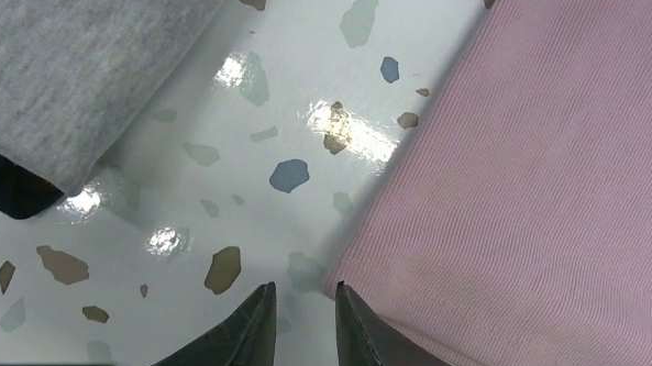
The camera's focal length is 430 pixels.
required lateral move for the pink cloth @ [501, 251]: right
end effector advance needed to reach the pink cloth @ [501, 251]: 3 cm
